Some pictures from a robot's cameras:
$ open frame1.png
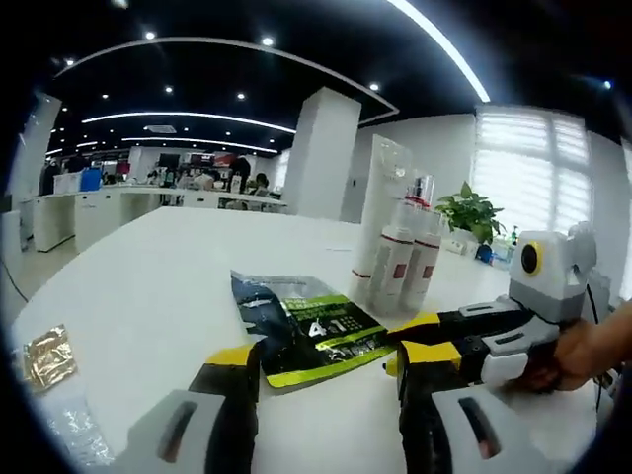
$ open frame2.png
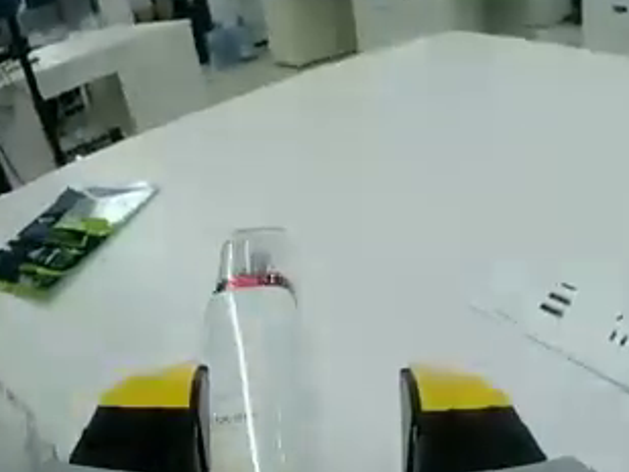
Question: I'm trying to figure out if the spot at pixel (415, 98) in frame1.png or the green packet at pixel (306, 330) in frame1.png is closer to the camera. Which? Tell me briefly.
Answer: The green packet at pixel (306, 330) in frame1.png, I think.

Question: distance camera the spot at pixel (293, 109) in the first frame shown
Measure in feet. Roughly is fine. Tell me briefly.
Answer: That's 11 ft.

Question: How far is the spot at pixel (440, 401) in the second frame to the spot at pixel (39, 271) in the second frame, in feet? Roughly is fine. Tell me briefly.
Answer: My estimate is 1 ft.

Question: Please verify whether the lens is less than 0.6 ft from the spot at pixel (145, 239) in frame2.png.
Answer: no

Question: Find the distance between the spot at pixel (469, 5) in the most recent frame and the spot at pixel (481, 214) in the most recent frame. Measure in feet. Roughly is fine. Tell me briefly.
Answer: 8 ft

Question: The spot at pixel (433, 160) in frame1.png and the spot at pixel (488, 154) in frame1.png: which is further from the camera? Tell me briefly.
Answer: The spot at pixel (433, 160) in frame1.png lies farther out.

